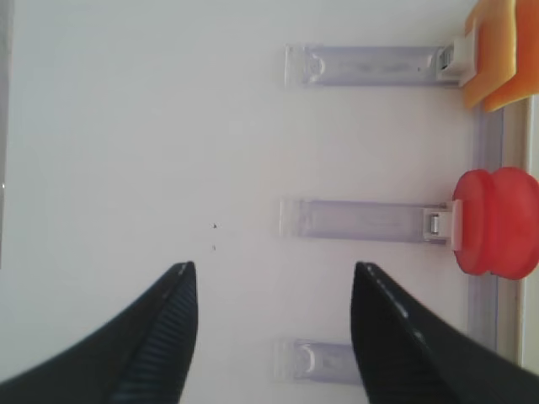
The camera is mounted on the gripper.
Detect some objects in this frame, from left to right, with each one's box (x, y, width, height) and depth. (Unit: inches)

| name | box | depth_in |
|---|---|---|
| red round plastic object | [453, 170, 46, 105] | 11.7 |
| orange object | [464, 0, 53, 109] | 11.8 |
| red round plastic object | [490, 167, 49, 112] | 11.7 |

